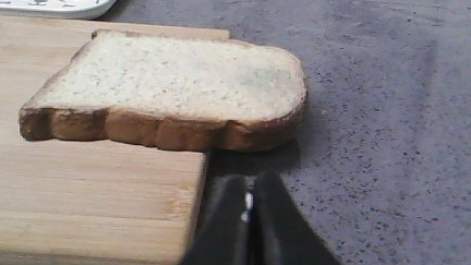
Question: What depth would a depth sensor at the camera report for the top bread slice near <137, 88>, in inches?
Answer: 11.3

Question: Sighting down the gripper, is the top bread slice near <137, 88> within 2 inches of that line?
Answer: no

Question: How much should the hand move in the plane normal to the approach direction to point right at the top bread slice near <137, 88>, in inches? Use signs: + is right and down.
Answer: -2.5, 1.6

